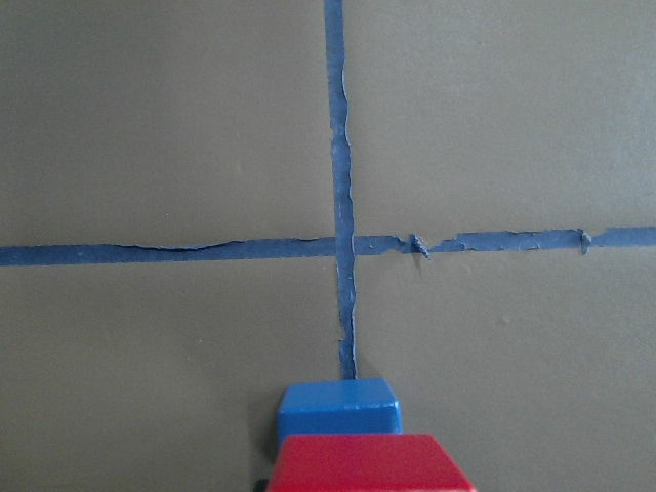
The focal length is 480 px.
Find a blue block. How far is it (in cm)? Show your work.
Location: (354, 405)
Endpoints: (278, 415), (398, 403)
Size in the image = √((398 - 278)² + (415 - 403)²) = 121 px
Physical size ≈ 4.9 cm
Distance from the camera = focal length · physical size / size in the image = 480 · 4.9 / 121 = 19.4 cm
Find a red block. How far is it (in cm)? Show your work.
Location: (335, 461)
Endpoints: (277, 462), (454, 462)
Size in the image = 454 - 277 = 177 px
Physical size ≈ 5.2 cm
Distance from the camera = focal length · physical size / size in the image = 480 · 5.2 / 177 = 14.1 cm
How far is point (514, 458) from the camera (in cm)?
23.9
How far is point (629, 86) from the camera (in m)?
0.257
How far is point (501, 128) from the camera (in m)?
0.253
